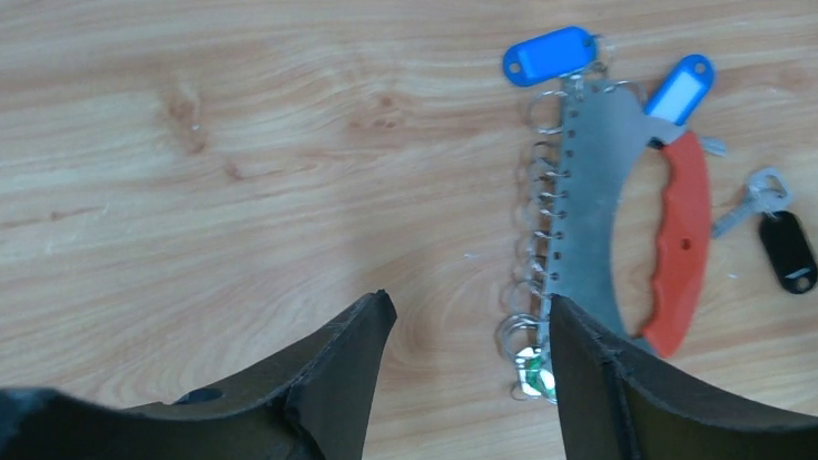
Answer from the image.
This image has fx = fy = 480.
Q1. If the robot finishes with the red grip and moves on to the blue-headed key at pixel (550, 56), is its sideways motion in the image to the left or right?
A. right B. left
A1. B.

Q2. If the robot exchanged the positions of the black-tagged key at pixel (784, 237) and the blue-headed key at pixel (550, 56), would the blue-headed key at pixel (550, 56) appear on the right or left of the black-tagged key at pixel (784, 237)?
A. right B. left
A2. A.

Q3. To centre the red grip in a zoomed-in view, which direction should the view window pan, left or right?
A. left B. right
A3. B.

